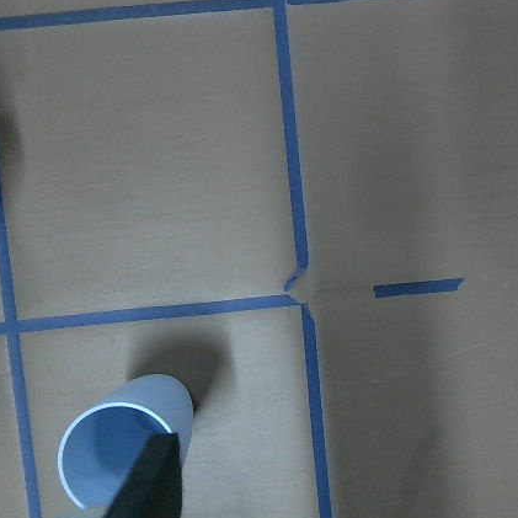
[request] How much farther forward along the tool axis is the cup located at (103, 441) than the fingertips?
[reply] Estimated 25.0 centimeters.
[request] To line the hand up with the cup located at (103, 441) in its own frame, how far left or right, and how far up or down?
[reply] Shift 16.8 centimeters to the left and 12.3 centimeters down.
